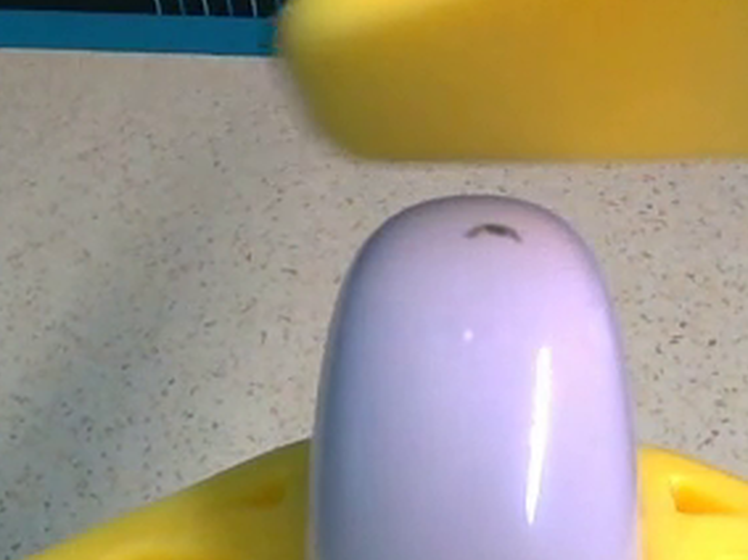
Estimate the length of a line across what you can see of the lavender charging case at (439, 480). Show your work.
True size ≈ 1.8 cm
Opposite edges: (310, 480), (635, 480)
Size in the image = 635 − 310 = 325 px
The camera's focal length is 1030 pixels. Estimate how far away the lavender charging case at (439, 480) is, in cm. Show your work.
Depth = focal length × true size ÷ size in the image = 1030 × 1.8 ÷ 325 = 5.7 cm
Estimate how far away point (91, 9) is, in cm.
75.8
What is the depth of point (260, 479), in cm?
7.8
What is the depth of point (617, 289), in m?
0.475
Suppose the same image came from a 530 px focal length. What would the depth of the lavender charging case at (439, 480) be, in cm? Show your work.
Depth = focal length × true size ÷ size in the image = 530 × 1.8 ÷ 325 = 2.9 cm
